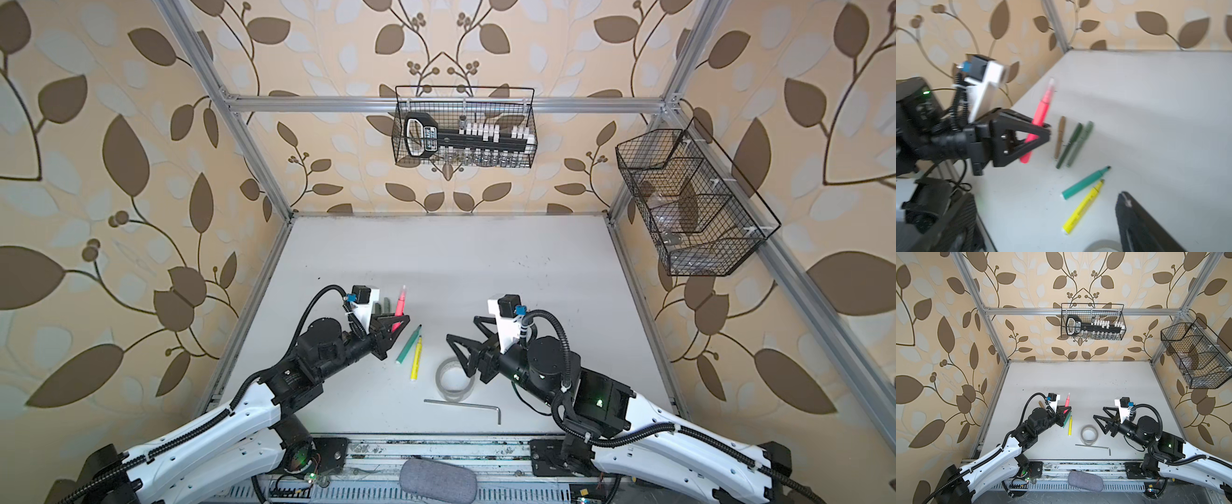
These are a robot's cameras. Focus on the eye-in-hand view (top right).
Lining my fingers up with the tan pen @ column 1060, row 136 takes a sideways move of 49 mm to the right.
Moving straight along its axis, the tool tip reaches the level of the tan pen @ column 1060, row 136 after 353 mm.
